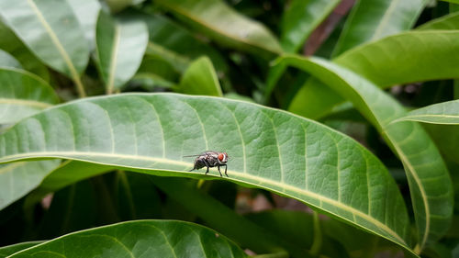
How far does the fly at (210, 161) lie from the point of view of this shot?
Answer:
approx. 10.8 cm
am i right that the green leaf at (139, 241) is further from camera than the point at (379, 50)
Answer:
nope
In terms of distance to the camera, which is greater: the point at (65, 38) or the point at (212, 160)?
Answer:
the point at (65, 38)
